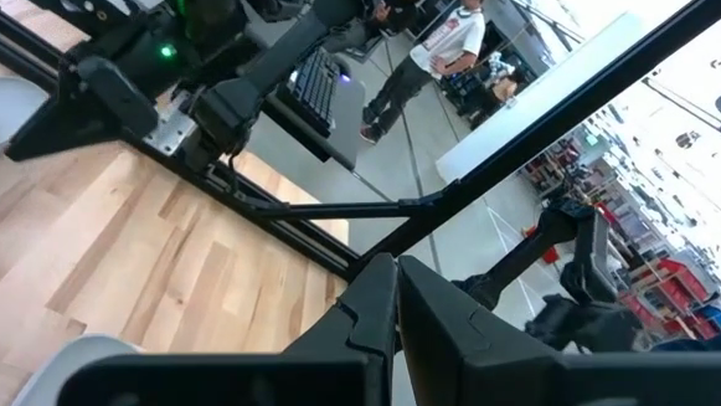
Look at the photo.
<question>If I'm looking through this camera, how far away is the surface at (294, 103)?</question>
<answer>94.1 cm</answer>
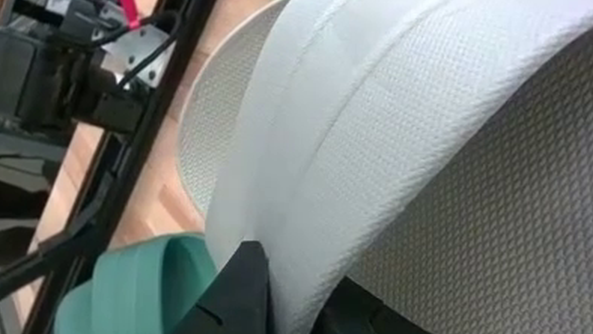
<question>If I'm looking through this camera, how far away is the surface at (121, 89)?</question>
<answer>44.6 cm</answer>
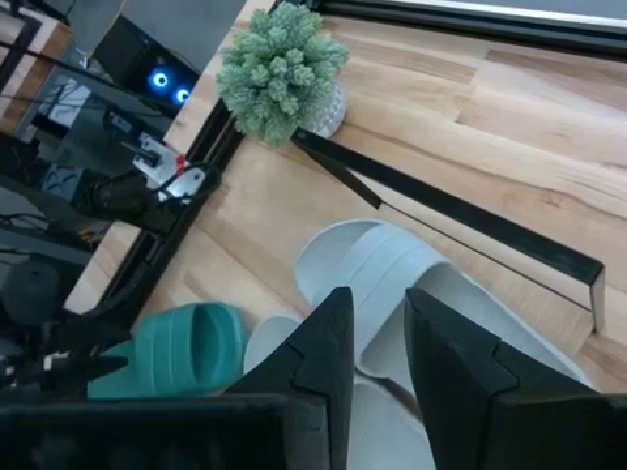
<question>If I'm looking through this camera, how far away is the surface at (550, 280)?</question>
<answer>30.4 cm</answer>
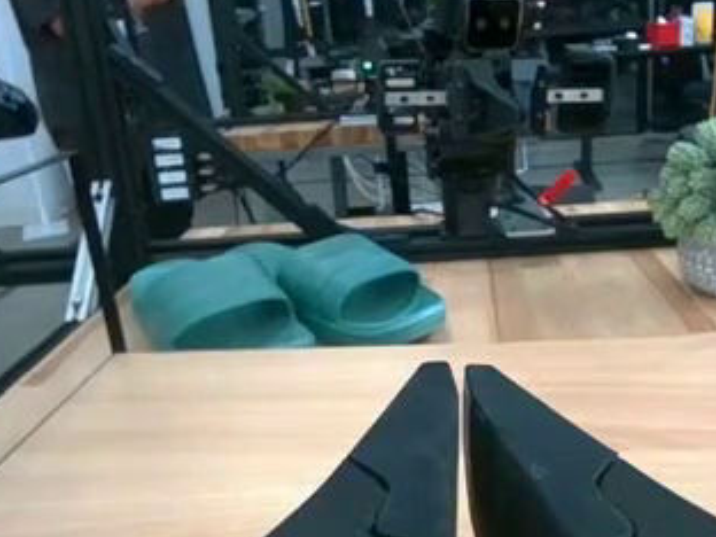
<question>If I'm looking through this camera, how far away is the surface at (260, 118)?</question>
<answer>193.7 cm</answer>
